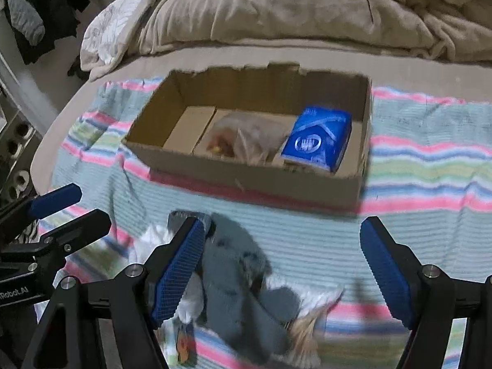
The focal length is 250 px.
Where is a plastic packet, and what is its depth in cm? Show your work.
Position in the image: (248, 137)
Opposite edges: (211, 128), (280, 146)
Size in the image = √((280 - 211)² + (146 - 128)²) = 71 px
Physical size ≈ 7.5 cm
Depth = focal length · physical size / size in the image = 250 · 7.5 / 71 = 26.4 cm
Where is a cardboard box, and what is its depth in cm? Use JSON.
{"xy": [186, 104], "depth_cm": 34.4}
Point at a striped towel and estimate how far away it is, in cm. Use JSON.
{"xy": [460, 182], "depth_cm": 20.8}
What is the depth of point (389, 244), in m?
0.090
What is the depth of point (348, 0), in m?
0.368
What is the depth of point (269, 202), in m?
0.242
